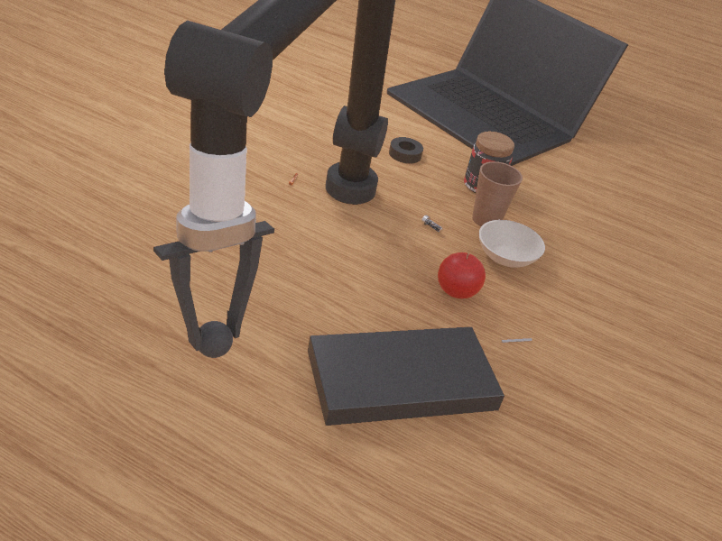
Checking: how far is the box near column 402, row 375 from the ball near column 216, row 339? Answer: Roughly 26 cm
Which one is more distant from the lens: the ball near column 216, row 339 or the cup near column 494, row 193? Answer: The cup
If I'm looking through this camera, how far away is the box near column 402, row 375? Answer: Roughly 95 cm
